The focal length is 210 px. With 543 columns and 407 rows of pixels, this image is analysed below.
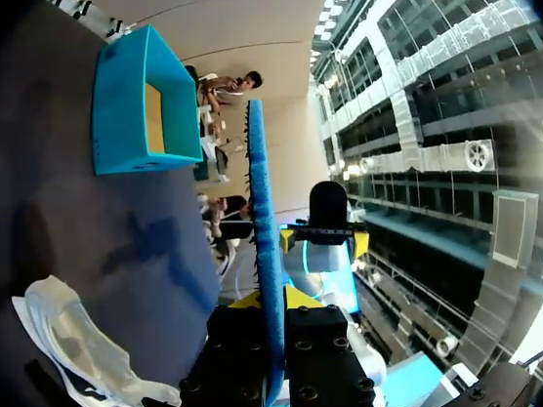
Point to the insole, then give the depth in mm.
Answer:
[261,212], 75 mm

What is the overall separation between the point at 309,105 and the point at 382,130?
3.177m

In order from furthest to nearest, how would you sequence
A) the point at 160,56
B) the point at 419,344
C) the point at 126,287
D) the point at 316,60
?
the point at 316,60, the point at 419,344, the point at 160,56, the point at 126,287

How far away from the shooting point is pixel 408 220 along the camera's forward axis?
171.27 inches

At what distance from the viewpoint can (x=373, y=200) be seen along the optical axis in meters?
5.714

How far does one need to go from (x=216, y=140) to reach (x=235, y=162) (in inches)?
27.49

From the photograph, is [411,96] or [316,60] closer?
[411,96]

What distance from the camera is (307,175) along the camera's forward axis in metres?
2.410

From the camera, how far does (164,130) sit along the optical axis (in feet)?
2.035

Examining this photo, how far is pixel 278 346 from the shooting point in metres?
0.065

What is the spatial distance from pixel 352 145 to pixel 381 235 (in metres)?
2.915

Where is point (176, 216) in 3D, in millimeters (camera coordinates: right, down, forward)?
(-340, 44, 682)

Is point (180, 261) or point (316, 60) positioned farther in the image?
point (316, 60)

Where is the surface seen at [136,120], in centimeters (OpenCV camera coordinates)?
(-23.1, -14.2, 27.6)

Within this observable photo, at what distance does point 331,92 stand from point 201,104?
16.874 feet

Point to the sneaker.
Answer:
(74,348)

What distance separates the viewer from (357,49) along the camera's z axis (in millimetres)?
3954

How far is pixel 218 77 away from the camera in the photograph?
6.740 feet

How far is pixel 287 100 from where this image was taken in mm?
2451
